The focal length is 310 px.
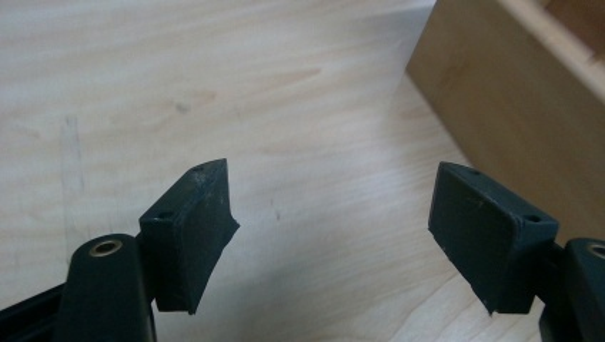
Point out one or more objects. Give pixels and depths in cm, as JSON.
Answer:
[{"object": "box wall", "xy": [514, 113], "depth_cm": 14.5}]

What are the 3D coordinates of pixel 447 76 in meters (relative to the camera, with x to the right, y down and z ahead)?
(0.084, -0.055, 0.179)

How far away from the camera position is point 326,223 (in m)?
0.159

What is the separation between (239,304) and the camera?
139mm

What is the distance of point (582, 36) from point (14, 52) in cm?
35.7

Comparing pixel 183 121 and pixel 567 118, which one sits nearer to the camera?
pixel 567 118

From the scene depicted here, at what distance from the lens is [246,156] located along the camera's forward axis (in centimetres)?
17.6

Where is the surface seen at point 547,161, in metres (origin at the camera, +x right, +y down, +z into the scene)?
(0.109, -0.004, 0.136)

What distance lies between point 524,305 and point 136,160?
179mm

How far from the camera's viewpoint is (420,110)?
0.199 meters

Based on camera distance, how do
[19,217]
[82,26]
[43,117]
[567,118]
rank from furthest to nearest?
[82,26] → [43,117] → [19,217] → [567,118]

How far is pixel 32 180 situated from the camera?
162 mm

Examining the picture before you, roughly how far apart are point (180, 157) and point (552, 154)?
0.595 ft

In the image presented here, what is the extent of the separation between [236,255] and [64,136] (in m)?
0.123

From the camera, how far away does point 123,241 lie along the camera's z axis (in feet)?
0.218

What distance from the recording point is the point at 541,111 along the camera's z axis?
5.23 inches

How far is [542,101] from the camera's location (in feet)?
0.430

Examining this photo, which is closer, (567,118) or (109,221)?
(567,118)
